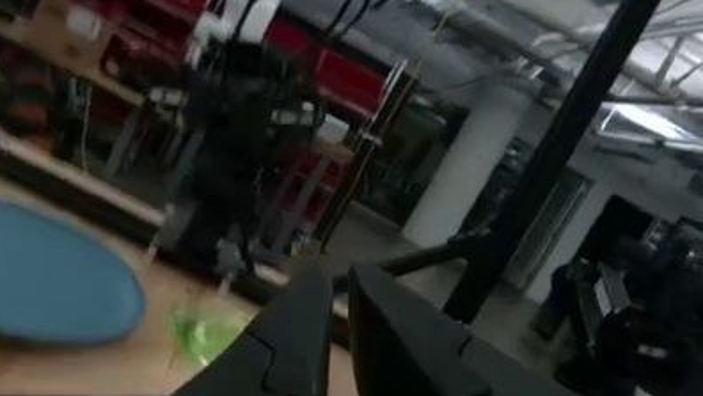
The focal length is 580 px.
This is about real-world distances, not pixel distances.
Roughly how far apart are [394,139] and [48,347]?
14.791 feet

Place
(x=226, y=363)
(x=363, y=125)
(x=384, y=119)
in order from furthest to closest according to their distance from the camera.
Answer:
(x=384, y=119) → (x=363, y=125) → (x=226, y=363)

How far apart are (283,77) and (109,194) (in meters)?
0.370

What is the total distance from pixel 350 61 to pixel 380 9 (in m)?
0.639

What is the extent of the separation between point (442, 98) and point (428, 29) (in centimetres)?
57.7

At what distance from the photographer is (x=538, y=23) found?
4.160m

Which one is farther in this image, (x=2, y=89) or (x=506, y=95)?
(x=506, y=95)

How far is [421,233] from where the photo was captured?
4953mm

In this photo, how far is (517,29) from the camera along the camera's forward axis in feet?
15.059

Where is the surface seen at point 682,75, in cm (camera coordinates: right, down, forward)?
(222.6, -83.0, 409.5)

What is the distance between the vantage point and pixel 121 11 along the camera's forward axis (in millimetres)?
3696

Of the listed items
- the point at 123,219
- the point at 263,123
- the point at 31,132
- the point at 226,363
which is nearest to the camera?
the point at 226,363

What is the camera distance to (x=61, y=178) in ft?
2.629

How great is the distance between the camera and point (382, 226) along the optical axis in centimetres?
494.3

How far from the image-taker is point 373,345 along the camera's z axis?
8.6cm

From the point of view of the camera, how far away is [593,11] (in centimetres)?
405.1

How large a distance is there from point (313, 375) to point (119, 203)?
85.6 centimetres

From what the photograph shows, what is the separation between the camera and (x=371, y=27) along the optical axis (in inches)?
184.77

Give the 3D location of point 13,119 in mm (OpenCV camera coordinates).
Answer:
(-1546, -357, 2478)

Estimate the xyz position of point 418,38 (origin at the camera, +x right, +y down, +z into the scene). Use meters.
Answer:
(0.532, -1.306, 4.765)

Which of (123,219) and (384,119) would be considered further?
(384,119)

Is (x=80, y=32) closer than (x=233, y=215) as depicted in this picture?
No
